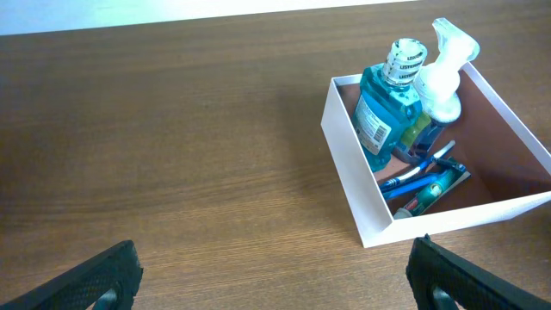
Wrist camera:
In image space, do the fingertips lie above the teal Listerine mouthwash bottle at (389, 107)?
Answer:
No
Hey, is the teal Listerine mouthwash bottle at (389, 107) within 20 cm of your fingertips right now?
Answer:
No
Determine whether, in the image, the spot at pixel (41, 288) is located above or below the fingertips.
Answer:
Below
